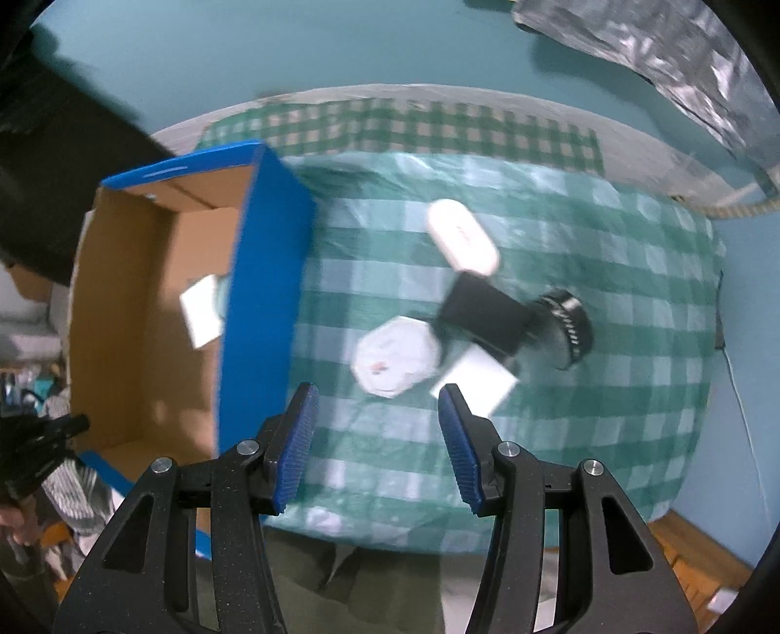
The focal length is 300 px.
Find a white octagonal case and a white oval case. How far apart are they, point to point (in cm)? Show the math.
White octagonal case: pixel (395, 355), depth ~ 23.0 cm
White oval case: pixel (463, 239), depth ~ 22.3 cm
Offset in the image plane ~ 10.5 cm
Depth offset = 23.0 - 22.3 = 0.7 cm
Distance = sqrt(offset in the image plane**2 + depth offset**2) = sqrt(10.5**2 + 0.7**2) = 10.5 cm
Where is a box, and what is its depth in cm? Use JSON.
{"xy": [254, 303], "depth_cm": 18.5}
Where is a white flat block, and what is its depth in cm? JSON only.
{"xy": [475, 385], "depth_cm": 21.3}
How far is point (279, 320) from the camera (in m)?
0.229
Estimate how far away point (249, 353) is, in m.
0.187
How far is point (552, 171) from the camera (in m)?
0.235
